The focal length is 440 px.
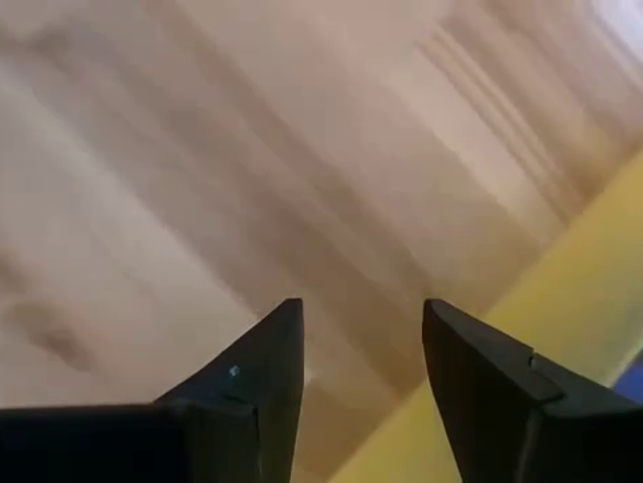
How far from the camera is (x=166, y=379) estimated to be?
146 mm

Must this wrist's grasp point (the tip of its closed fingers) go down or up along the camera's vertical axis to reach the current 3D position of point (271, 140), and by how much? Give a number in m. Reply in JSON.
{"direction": "up", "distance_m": 0.053}

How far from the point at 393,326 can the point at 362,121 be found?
0.07 metres

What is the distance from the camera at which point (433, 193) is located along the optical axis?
0.15 m

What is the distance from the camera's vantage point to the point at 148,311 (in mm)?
145

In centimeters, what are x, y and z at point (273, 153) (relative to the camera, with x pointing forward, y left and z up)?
(14.7, 1.6, 3.0)

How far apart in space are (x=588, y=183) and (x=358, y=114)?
8.9cm

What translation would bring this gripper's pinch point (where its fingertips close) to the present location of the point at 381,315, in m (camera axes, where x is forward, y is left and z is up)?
(0.043, -0.007, -0.007)

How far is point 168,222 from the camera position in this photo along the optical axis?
0.476 feet

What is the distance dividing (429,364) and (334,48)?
0.11 metres

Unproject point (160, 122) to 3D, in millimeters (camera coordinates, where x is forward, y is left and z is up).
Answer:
(144, 53, 39)

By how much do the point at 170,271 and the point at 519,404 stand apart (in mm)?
115

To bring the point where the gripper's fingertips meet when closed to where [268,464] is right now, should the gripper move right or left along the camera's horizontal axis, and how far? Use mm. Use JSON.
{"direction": "left", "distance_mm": 22}

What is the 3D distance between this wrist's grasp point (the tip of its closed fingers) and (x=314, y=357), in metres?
0.05

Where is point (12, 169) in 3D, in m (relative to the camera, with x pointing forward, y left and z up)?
(0.141, 0.098, 0.023)

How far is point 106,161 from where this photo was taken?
0.469ft

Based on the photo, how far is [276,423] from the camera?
7.1cm

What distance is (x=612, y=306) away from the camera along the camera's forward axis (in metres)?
0.13

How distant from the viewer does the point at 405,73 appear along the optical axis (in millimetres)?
151

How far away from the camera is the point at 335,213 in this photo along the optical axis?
15.0 centimetres

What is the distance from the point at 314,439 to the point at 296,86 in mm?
121
